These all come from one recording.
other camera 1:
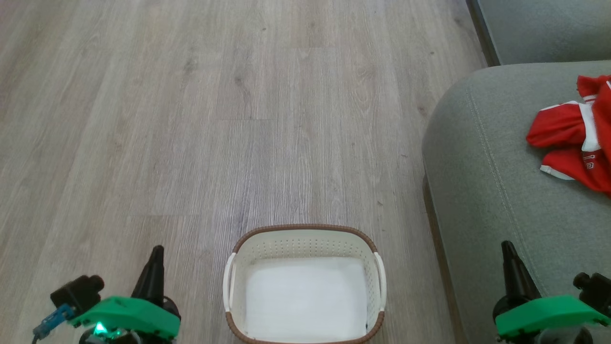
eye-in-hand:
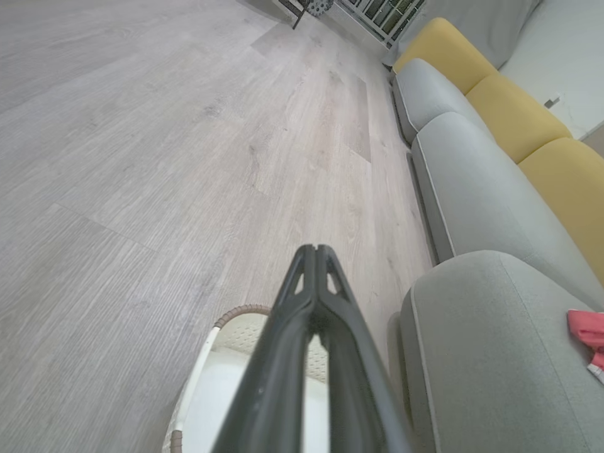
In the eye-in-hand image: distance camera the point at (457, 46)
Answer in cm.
238.4 centimeters.
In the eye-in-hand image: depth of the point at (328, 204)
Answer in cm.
98.4 centimeters.
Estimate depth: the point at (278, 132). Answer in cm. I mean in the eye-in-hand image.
107.8 centimeters.
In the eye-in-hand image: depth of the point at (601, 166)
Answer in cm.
133.1 centimeters.
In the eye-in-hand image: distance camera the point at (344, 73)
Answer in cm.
204.4 centimeters.
